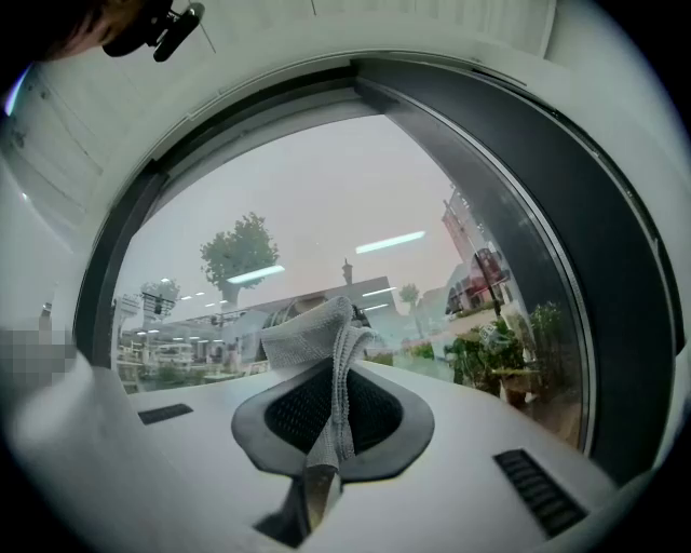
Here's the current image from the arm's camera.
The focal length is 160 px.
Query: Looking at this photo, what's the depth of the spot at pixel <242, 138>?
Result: It's about 800 mm away.
